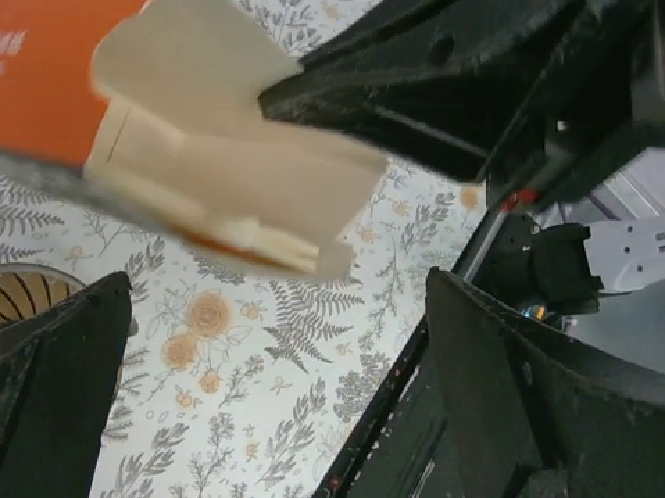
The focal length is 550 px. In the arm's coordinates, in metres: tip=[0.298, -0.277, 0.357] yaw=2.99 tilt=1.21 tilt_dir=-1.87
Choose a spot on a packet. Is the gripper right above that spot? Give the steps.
Packet: pixel (39, 74)
Where the gripper would land: (123, 356)
Error right in the picture ≈ -0.067 m
Error up in the picture ≈ 0.055 m
Picture right, in the arm's axes = (cos(yaw), sin(yaw)) = (cos(2.99), sin(2.99)) = (-0.989, 0.151)
Picture up, in the arm's axes = (-sin(yaw), cos(yaw)) = (-0.151, -0.989)
Move = error right × picture right + error up × picture up = -0.067 × (-0.989, 0.151) + 0.055 × (-0.151, -0.989) = (0.058, -0.065) m
New position = tip + move = (0.298, -0.277) + (0.058, -0.065) = (0.356, -0.342) m
Distance to move = √(0.058² + (-0.065)²) = 0.087 m
Lined up (within 0.02 m)? 0.087 ≥ 0.02, so no
